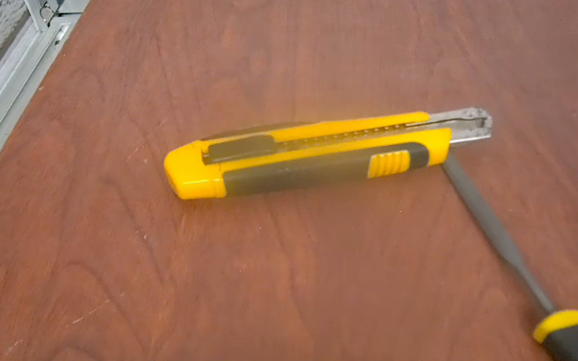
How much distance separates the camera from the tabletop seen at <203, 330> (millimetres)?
184 mm
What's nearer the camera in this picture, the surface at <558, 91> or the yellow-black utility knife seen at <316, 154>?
The yellow-black utility knife seen at <316, 154>
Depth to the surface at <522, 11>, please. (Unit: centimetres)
32.3 cm
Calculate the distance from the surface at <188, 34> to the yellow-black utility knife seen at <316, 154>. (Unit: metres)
0.164 m
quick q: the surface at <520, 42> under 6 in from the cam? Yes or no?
No
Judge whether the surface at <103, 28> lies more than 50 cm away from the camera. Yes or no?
No
